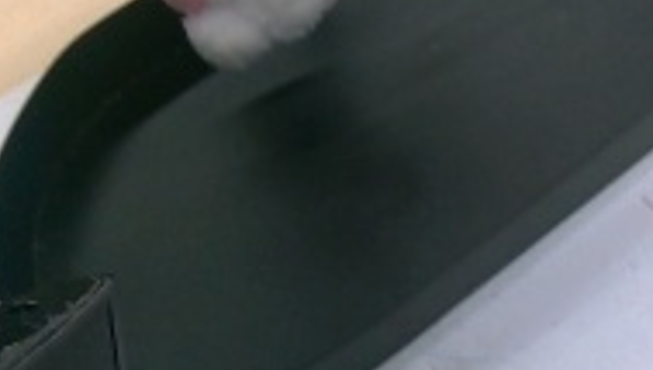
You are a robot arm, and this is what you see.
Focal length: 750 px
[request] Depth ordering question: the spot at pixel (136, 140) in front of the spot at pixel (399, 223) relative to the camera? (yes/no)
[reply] No.
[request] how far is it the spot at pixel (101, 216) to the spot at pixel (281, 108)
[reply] 7.3 cm.
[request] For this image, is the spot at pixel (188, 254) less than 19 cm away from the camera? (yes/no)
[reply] No.
